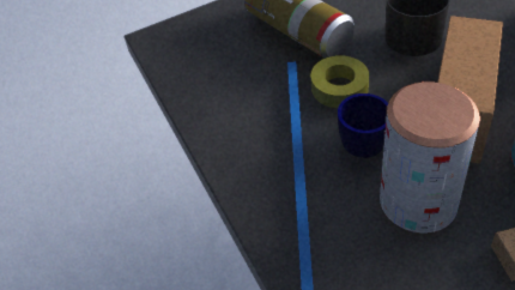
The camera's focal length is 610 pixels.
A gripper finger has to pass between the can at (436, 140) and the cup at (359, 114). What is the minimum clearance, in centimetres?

2.5

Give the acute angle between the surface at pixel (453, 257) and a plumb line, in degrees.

90

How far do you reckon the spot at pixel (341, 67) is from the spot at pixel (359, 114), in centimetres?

7.2

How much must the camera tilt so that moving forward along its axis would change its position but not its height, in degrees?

50

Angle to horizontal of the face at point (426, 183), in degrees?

90

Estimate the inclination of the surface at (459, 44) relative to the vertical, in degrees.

90

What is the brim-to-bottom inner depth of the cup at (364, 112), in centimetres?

3.9

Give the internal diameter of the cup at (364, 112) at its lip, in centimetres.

4.4

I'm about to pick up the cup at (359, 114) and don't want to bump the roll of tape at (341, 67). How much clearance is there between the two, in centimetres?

2.3

